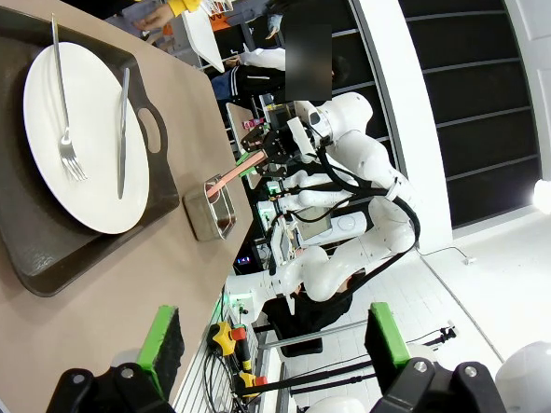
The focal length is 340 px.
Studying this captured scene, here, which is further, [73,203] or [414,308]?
[414,308]

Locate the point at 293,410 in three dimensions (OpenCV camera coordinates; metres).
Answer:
(0.089, 0.985, 1.434)

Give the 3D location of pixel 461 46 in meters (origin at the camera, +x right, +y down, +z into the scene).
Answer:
(2.670, -2.315, 3.975)

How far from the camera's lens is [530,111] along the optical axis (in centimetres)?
409.7

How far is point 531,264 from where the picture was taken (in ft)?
10.700

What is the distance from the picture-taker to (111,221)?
1.223 ft

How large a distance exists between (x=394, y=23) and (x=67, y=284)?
4911mm

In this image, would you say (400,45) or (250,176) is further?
(400,45)

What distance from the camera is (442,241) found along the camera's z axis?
4748 millimetres

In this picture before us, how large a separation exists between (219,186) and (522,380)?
1.075m

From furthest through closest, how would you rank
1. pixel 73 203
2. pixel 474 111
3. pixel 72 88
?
pixel 474 111 > pixel 72 88 > pixel 73 203

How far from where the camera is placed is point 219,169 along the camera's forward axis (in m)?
1.030

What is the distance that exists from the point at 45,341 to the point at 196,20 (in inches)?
57.17

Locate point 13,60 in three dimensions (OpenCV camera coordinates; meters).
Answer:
(-0.282, -0.162, 0.263)

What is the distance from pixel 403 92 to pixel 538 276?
9.684 feet

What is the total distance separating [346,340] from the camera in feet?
11.088

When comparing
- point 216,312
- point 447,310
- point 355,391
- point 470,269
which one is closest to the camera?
point 216,312

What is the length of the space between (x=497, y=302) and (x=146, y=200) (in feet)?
12.127

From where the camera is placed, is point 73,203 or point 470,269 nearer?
point 73,203

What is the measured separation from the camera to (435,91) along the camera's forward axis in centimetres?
421.7

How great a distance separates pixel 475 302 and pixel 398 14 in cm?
381.1

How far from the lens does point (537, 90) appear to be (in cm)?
377.7

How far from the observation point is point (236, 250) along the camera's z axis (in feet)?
3.174
